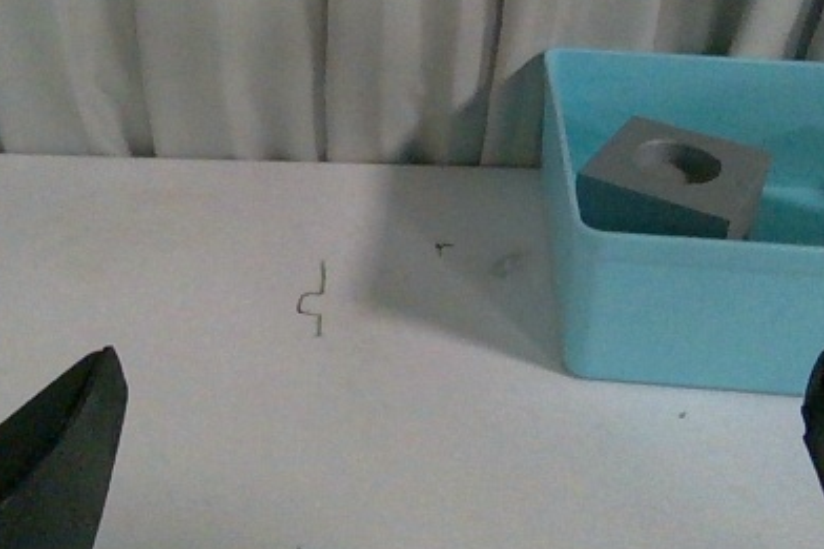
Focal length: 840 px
(1) Estimate the camera's range to the round-recess cube @ (671, 177). I need it in centimetres. Roughly is fine. Return JSON.
Solution: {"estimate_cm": 49}
(2) Must the end effector translate rightward to align with the blue box @ (751, 329)? Return JSON.
Solution: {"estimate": true}
(3) right of the claw: the round-recess cube @ (671, 177)? Return JSON.
Solution: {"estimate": true}
